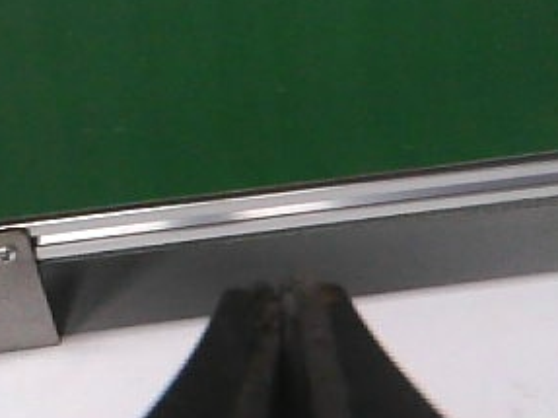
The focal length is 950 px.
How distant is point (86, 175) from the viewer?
0.34 meters

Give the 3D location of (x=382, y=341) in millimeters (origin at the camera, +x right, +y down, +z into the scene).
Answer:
(40, 51, 373)

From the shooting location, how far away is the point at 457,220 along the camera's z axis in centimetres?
41.0

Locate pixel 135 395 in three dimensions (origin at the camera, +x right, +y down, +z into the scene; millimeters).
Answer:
(-53, 68, 358)

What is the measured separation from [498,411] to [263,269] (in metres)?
0.11

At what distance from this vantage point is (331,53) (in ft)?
1.23

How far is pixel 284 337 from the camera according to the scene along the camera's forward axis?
0.11 metres

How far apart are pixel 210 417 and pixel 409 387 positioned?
19 millimetres

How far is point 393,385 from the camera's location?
0.304 ft

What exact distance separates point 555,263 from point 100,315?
0.608 ft

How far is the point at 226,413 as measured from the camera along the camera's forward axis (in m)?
0.09

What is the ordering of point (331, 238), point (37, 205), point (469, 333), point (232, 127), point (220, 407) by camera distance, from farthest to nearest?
point (331, 238), point (469, 333), point (232, 127), point (37, 205), point (220, 407)

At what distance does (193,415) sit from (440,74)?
29.4cm

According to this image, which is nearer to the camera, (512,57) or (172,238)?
(172,238)

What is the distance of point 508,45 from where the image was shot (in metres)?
0.38

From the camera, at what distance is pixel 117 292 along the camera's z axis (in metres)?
0.39

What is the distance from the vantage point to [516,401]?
356 mm

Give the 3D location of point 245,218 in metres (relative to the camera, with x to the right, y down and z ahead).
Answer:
(-0.012, 0.003, 0.335)

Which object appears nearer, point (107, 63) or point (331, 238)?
point (107, 63)

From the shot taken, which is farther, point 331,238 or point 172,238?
point 331,238

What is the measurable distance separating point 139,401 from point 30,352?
48 mm

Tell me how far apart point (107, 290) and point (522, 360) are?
0.16 meters

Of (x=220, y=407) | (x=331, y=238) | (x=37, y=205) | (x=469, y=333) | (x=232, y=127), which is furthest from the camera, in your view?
(x=331, y=238)
